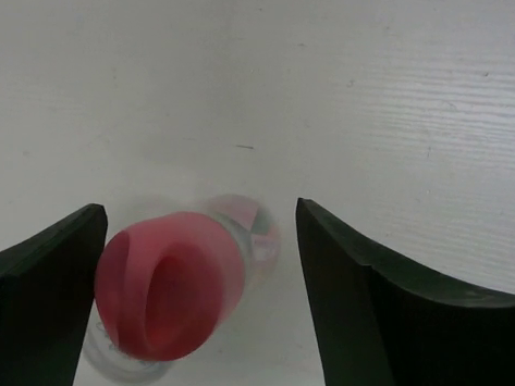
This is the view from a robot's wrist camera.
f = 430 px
grip width for the pink-capped glue stick located at (173, 274) - 4.3 cm
sensor-to-pink-capped glue stick located at (173, 274) distance - 12.6 cm
